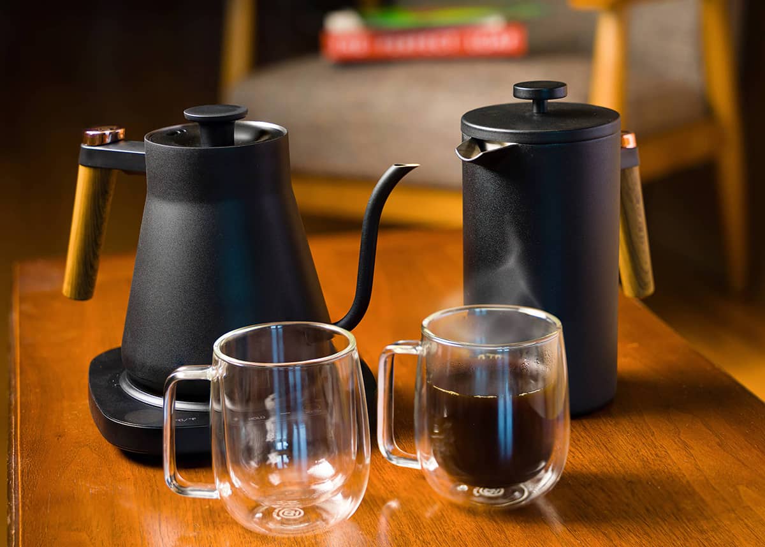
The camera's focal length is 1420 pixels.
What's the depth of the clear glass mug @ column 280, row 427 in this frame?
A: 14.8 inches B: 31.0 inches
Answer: B
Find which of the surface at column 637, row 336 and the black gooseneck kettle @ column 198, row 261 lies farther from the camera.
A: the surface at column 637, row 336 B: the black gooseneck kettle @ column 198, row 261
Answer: A
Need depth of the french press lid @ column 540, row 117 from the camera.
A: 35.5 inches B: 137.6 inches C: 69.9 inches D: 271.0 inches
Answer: A
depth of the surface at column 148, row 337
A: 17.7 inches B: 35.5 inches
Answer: B
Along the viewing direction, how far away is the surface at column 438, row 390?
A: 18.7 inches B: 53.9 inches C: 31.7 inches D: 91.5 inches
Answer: C
